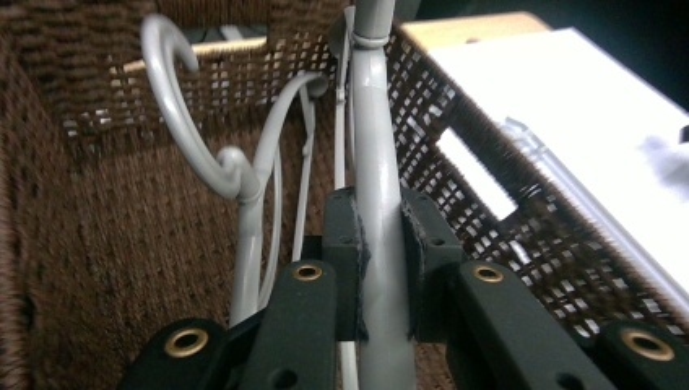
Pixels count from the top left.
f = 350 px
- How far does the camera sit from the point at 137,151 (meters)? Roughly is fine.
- 0.29m.
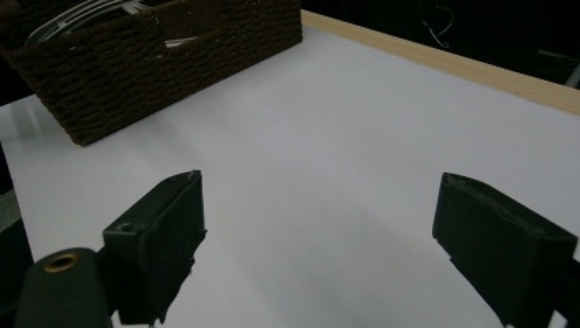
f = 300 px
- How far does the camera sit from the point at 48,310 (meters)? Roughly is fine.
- 0.05m.
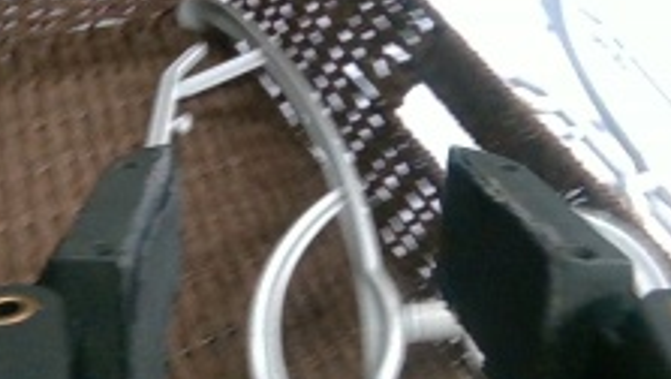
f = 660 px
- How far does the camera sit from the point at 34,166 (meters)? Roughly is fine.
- 0.28m.
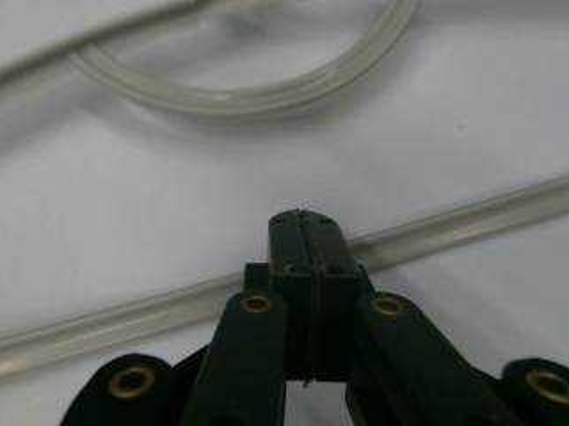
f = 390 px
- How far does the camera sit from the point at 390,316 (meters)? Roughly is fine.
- 0.07m.
